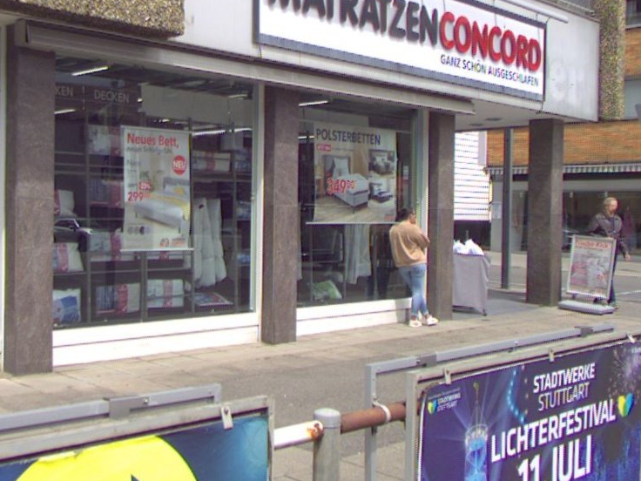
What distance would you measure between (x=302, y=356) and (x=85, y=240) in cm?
247

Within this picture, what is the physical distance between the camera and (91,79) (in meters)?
8.73

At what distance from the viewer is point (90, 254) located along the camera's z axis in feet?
28.3

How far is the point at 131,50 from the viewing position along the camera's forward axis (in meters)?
7.48

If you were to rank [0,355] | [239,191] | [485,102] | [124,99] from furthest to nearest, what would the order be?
[485,102], [239,191], [124,99], [0,355]

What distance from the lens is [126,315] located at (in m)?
8.69

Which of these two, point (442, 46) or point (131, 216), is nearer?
point (131, 216)

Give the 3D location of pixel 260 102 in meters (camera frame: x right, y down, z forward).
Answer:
(-0.66, -1.45, 9.53)

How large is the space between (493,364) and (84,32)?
4.92 metres

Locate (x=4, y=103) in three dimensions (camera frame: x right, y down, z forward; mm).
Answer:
(-2662, -1123, 6977)

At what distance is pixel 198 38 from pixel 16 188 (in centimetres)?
226

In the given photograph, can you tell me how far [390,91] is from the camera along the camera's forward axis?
1055 cm

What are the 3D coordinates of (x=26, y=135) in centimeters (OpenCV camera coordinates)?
(-245, -85, 695)

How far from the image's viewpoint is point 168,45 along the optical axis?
25.8 ft

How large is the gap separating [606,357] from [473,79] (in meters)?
3.94

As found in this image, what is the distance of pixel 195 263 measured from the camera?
9862 millimetres

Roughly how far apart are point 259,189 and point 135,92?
5.57 ft

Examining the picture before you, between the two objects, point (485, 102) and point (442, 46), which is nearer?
point (442, 46)

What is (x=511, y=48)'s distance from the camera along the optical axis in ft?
41.1

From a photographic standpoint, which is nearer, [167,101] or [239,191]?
[167,101]

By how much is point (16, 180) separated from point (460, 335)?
18.8 feet

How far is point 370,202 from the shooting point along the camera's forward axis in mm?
11300

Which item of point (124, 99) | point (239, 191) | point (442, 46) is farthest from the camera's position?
point (442, 46)
